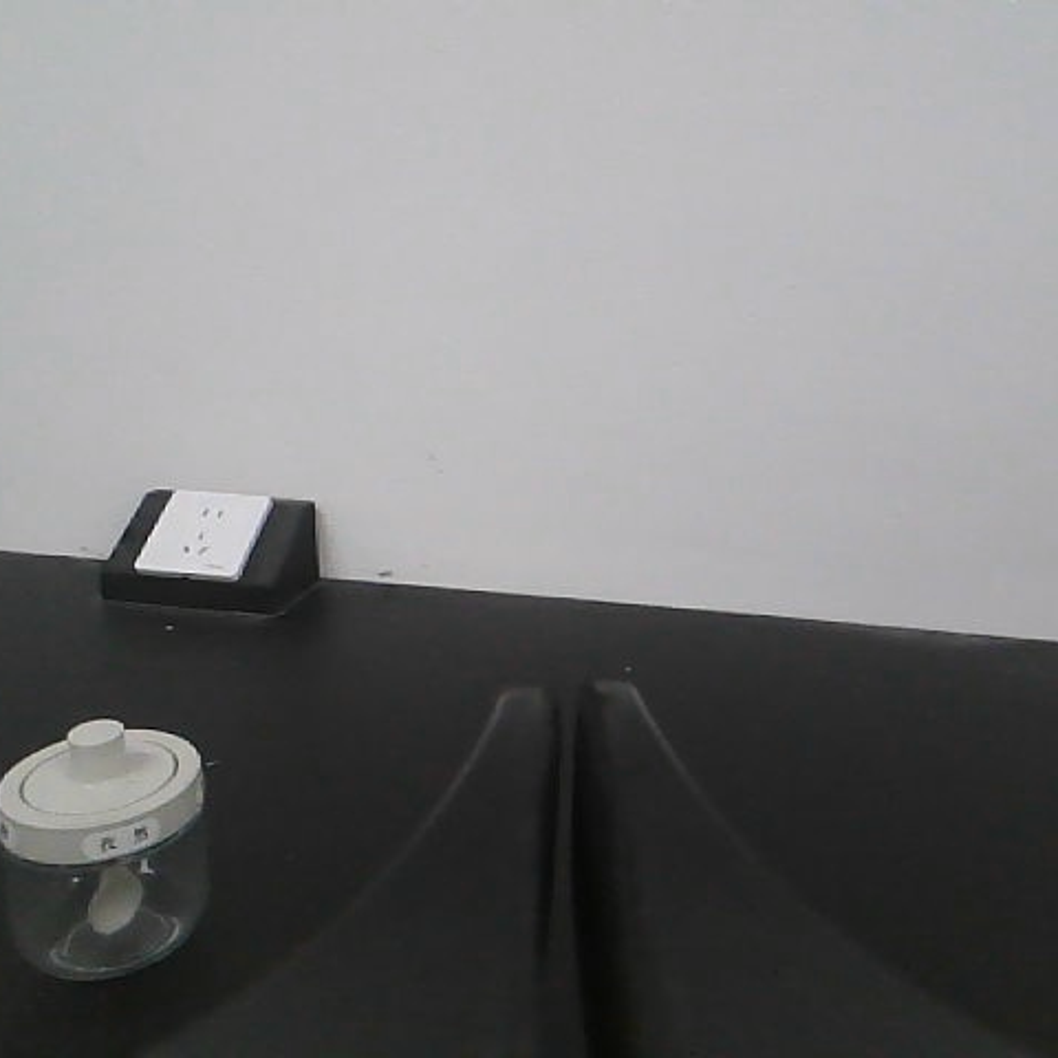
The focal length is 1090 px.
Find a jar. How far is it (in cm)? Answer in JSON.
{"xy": [104, 805], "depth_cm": 44.3}
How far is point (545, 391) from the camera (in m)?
0.864
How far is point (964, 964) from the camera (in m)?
0.488
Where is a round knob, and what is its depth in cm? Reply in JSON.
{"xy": [98, 739], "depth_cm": 46.0}
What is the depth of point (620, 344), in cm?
84.3
